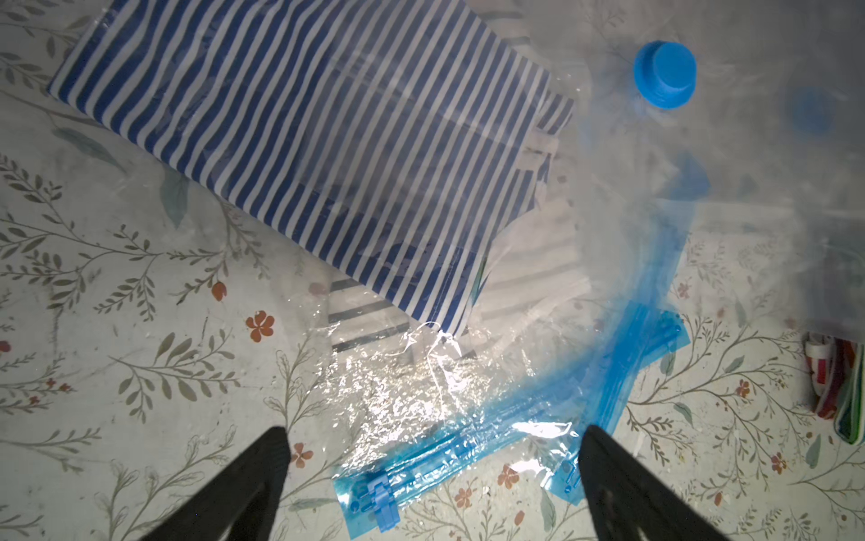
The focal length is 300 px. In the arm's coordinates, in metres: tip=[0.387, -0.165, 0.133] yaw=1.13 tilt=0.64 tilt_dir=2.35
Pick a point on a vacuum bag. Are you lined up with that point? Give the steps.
Vacuum bag: pixel (398, 389)
Where the gripper would land if lowered vertically: (391, 371)
Gap right in the image ~ 0.004 m
Gap up in the image ~ -0.011 m
Image right, in the arm's axes = (cos(yaw), sin(yaw)) = (cos(1.13), sin(1.13)) = (0.427, 0.904)
Image up, in the arm's axes = (-sin(yaw), cos(yaw)) = (-0.904, 0.427)
Move = gap right * image right + gap up * image up = 0.004 * (0.427, 0.904) + (-0.011) * (-0.904, 0.427) = (0.012, -0.001) m
New position = tip + move = (0.387, -0.165) + (0.012, -0.001) = (0.399, -0.166) m
Length of the move = sqrt(0.012**2 + (-0.001)**2) = 0.012 m
Lined up (within 0.02 m)? 0.012 < 0.02, so yes
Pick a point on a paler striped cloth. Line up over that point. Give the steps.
Paler striped cloth: pixel (528, 267)
Where the gripper would land if lowered vertically: (391, 371)
Gap right in the image ~ 0.104 m
Gap up in the image ~ 0.069 m
Image right, in the arm's axes = (cos(yaw), sin(yaw)) = (cos(1.13), sin(1.13)) = (0.427, 0.904)
Image up, in the arm's axes = (-sin(yaw), cos(yaw)) = (-0.904, 0.427)
Move = gap right * image right + gap up * image up = 0.104 * (0.427, 0.904) + 0.069 * (-0.904, 0.427) = (-0.018, 0.123) m
New position = tip + move = (0.387, -0.165) + (-0.018, 0.123) = (0.369, -0.042) m
Length of the move = sqrt((-0.018)**2 + 0.123**2) = 0.124 m
Lined up to begin with (within 0.02 m)? 0.124 >= 0.02, so no
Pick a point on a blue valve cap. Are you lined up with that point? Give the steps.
Blue valve cap: pixel (665, 75)
Where the gripper would land if lowered vertically: (391, 371)
Gap right in the image ~ 0.222 m
Gap up in the image ~ 0.222 m
Image right, in the arm's axes = (cos(yaw), sin(yaw)) = (cos(1.13), sin(1.13)) = (0.427, 0.904)
Image up, in the arm's axes = (-sin(yaw), cos(yaw)) = (-0.904, 0.427)
Move = gap right * image right + gap up * image up = 0.222 * (0.427, 0.904) + 0.222 * (-0.904, 0.427) = (-0.106, 0.295) m
New position = tip + move = (0.387, -0.165) + (-0.106, 0.295) = (0.281, 0.130) m
Length of the move = sqrt((-0.106)**2 + 0.295**2) = 0.313 m
Lined up (within 0.02 m)? 0.313 >= 0.02, so no
